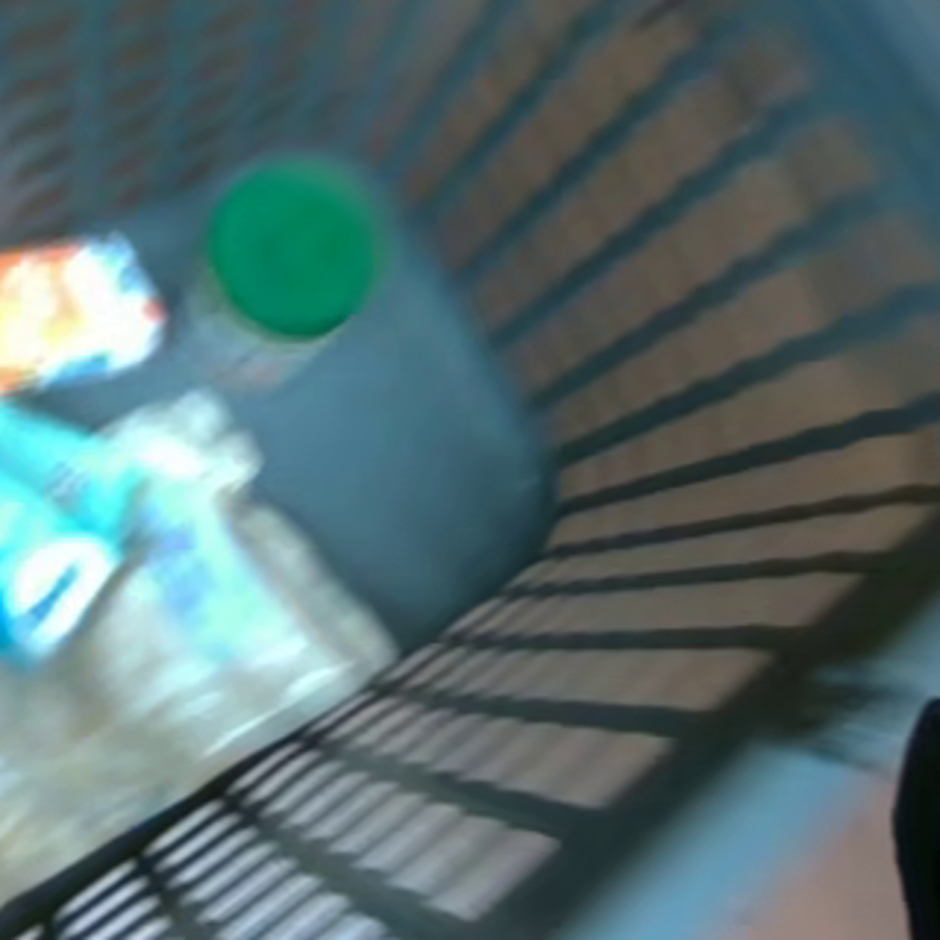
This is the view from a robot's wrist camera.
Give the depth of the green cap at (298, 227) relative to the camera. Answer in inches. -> Somewhere near 15.0 inches.
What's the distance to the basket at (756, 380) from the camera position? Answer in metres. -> Estimated at 0.347 metres.
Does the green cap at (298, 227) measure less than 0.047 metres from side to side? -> nope
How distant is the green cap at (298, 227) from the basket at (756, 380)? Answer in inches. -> Around 7.2 inches.
